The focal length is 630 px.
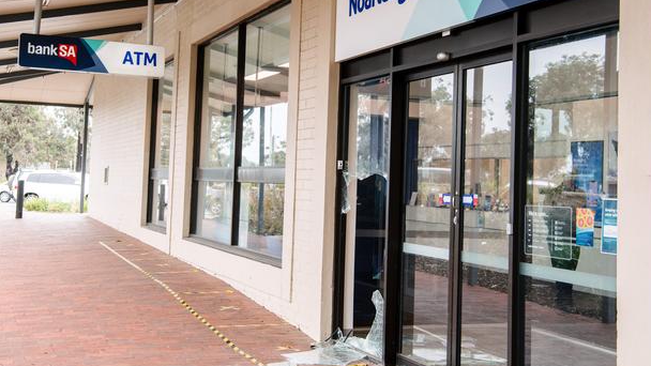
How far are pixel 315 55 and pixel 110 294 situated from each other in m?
3.86

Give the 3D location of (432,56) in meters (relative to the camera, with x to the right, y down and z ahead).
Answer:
(0.81, -0.97, 4.78)

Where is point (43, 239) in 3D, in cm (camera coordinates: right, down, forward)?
(-594, 118, 1319)

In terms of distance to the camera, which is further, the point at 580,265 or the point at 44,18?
the point at 44,18

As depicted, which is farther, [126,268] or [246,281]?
[126,268]

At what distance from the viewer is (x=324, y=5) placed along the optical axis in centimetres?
601

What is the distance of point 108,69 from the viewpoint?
867cm

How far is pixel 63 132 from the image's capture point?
166ft

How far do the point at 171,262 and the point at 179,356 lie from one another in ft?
16.3

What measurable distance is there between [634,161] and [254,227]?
557 cm

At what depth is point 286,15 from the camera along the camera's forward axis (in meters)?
7.56

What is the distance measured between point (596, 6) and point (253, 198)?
5423 millimetres

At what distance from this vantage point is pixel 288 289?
6.51 metres

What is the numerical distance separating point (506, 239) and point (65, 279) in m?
6.50

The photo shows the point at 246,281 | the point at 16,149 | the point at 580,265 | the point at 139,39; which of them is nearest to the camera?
the point at 580,265

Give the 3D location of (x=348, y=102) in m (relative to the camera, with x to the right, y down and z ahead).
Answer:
(0.22, -0.76, 5.91)

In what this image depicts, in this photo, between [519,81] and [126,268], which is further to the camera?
[126,268]

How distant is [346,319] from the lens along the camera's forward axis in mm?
5821

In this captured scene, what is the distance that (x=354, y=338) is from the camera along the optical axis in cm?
567

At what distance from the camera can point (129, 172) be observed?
14.2m

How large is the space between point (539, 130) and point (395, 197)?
158 cm

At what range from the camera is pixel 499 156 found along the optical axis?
13.8 ft

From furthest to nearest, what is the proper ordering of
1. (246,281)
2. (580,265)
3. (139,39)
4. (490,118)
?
(139,39) > (246,281) > (490,118) > (580,265)
